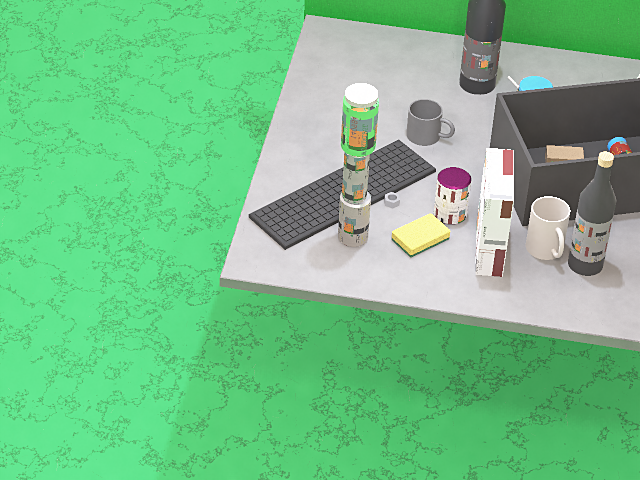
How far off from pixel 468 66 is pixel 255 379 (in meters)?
0.936

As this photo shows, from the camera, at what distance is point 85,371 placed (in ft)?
13.901

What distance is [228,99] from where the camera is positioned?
5059 millimetres

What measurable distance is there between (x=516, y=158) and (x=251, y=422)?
3.120ft

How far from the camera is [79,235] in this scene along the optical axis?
15.094 ft

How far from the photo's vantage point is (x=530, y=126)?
3894mm

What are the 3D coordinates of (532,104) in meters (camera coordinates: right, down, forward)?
(0.480, -0.306, 3.850)

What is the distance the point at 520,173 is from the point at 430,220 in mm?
221

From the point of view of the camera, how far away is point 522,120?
387.6 cm

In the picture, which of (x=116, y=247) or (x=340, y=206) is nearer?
(x=340, y=206)

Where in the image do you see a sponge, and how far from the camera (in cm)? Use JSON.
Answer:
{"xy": [420, 235], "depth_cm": 367.5}

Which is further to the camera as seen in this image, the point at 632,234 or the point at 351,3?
the point at 351,3

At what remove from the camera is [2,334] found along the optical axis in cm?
432.0

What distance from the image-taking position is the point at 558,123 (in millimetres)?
3906

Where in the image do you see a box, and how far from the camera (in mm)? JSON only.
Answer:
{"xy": [494, 212], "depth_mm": 3504}

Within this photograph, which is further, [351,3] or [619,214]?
[351,3]

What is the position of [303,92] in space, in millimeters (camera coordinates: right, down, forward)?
(-39, -352, 4071)

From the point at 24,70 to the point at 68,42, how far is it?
188mm

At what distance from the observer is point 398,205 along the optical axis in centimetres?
378.0
